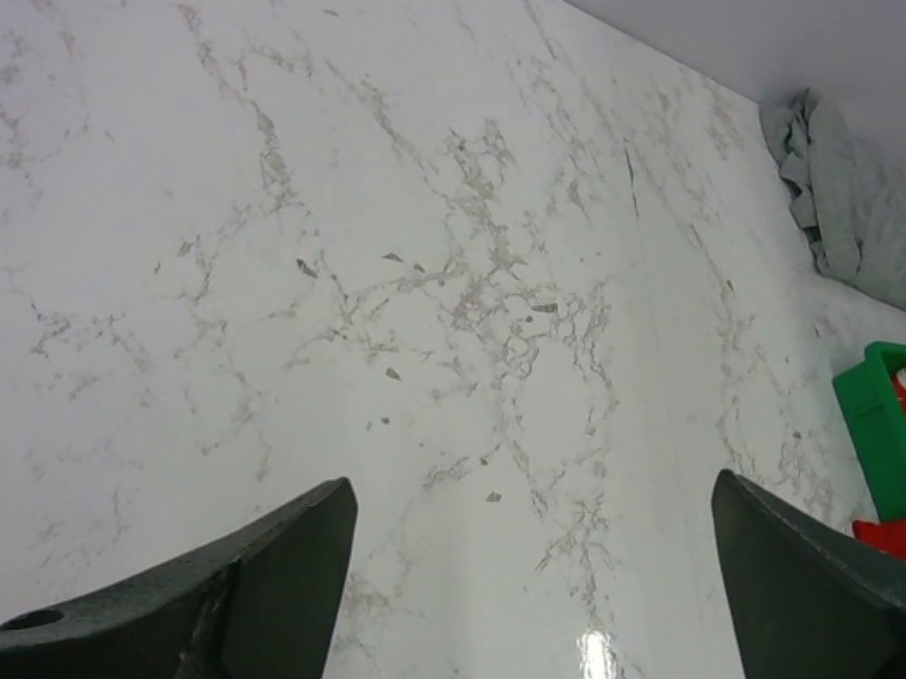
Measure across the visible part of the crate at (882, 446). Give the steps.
Real size ≈ 17.5 cm
Opposite edges: (879, 341), (889, 520)
Apparent size = sqrt((889 - 879)^2 + (520 - 341)^2) = 179 px
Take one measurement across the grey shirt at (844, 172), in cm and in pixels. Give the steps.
Real size ≈ 28.0 cm
Opposite edges: (816, 93), (892, 305)
Apparent size = sqrt((892 - 816)^2 + (305 - 93)^2) = 225 px
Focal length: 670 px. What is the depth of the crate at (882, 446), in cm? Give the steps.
Depth = focal length * real size / apparent size = 670 * 17.5 / 179 = 65.5 cm
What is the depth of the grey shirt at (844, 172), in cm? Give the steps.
Depth = focal length * real size / apparent size = 670 * 28.0 / 225 = 83.4 cm
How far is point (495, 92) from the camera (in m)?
0.599
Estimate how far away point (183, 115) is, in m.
0.429
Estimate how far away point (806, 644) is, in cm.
9.8
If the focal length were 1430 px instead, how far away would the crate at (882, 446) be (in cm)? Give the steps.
Depth = focal length * real size / apparent size = 1430 * 17.5 / 179 = 139.8 cm
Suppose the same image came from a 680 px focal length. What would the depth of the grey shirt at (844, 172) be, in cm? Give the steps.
Depth = focal length * real size / apparent size = 680 * 28.0 / 225 = 84.6 cm
